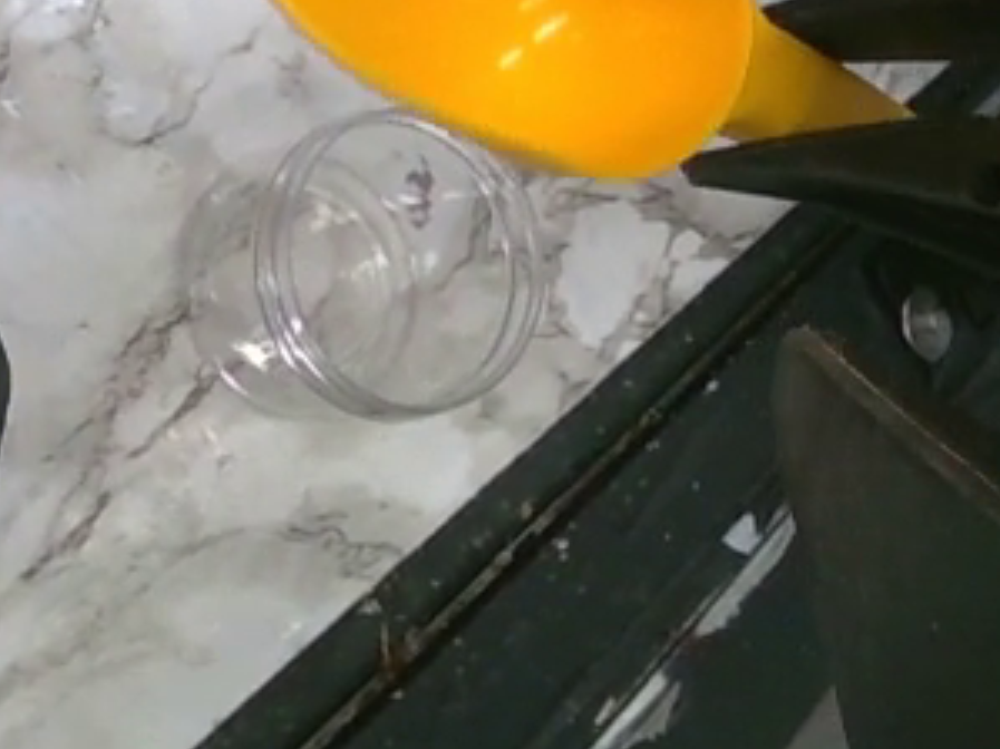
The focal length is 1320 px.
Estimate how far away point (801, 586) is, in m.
0.485
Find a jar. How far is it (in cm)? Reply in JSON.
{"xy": [362, 279], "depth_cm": 40.4}
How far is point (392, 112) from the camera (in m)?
0.417
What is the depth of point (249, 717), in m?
0.366
